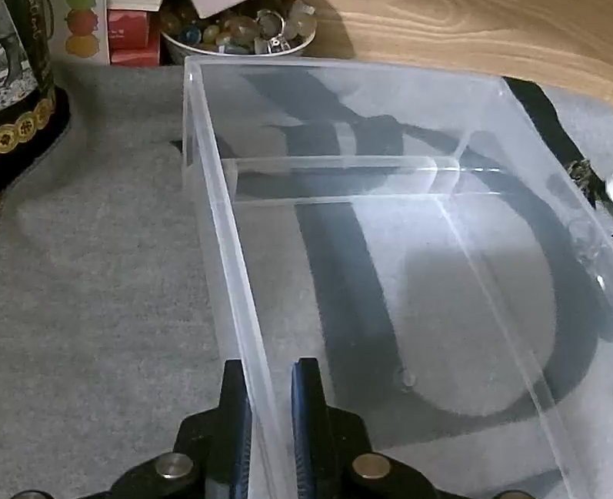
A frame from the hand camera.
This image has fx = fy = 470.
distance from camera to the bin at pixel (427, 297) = 226 millimeters
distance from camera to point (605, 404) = 196 millimeters
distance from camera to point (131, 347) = 181 millimeters
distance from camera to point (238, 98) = 201 millimeters
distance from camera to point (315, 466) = 79 millimeters
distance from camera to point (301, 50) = 290 millimeters
